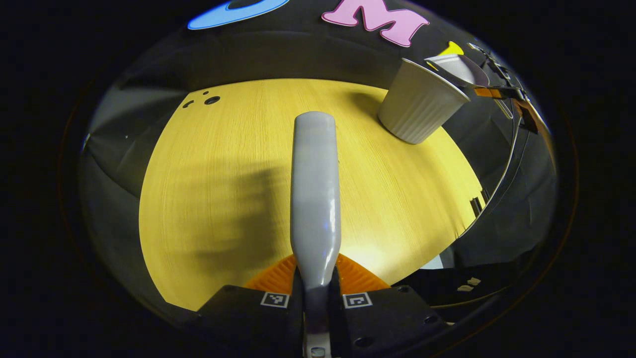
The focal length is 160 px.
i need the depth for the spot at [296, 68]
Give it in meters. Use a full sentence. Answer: In this image, the depth of the spot at [296, 68] is roughly 0.397 meters.
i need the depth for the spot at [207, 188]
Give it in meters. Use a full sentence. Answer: In this image, the depth of the spot at [207, 188] is roughly 0.230 meters.
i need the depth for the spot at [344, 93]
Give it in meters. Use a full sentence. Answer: In this image, the depth of the spot at [344, 93] is roughly 0.457 meters.
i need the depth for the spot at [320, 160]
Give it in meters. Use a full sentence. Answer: In this image, the depth of the spot at [320, 160] is roughly 0.118 meters.
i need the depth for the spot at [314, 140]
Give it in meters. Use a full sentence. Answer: In this image, the depth of the spot at [314, 140] is roughly 0.123 meters.
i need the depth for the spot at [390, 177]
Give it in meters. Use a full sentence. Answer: In this image, the depth of the spot at [390, 177] is roughly 0.312 meters.
